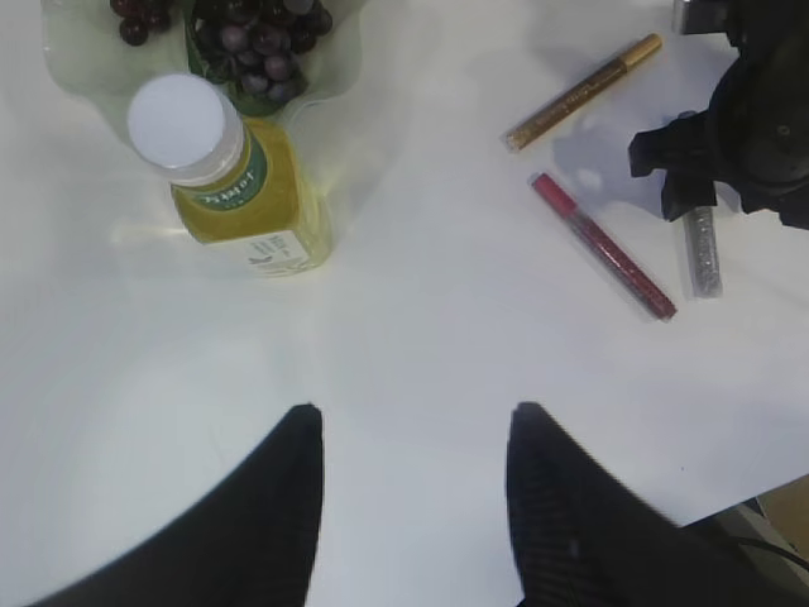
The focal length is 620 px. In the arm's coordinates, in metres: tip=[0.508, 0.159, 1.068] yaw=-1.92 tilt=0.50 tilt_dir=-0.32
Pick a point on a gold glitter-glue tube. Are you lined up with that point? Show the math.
Gold glitter-glue tube: pixel (597, 82)
Where the gripper would land: (416, 386)
Error right in the picture ≈ 0.125 m
Error up in the picture ≈ 0.212 m
Picture right, in the arm's axes = (cos(yaw), sin(yaw)) = (cos(-1.92), sin(-1.92)) = (-0.342, -0.940)
Picture up, in the arm's axes = (-sin(yaw), cos(yaw)) = (0.940, -0.342)
Move = error right · picture right + error up · picture up = 0.125 · (-0.342, -0.940) + 0.212 · (0.940, -0.342) = (0.157, -0.190) m
Target = tip + move = (0.508, 0.159) + (0.157, -0.190) = (0.665, -0.031) m
Distance to move = √(0.157² + (-0.190)²) = 0.246 m
Lined up (within 0.02 m)? 0.246 ≥ 0.02, so no
